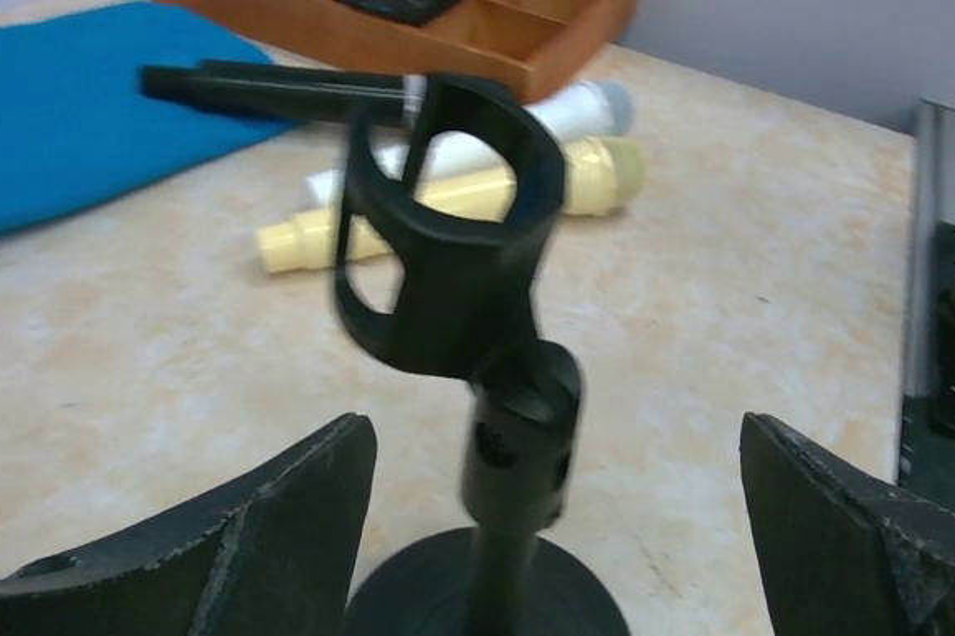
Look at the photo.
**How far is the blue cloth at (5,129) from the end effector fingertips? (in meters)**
Around 0.432 meters

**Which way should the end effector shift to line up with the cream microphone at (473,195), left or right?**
Left

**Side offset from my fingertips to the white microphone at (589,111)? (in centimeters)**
Right: 2.2 centimeters

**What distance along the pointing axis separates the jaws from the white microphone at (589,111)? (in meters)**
Around 0.346 meters

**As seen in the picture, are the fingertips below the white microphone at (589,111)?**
Yes

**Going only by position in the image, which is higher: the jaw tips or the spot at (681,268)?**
The spot at (681,268)

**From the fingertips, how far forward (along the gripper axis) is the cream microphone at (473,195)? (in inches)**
Around 9.9 inches

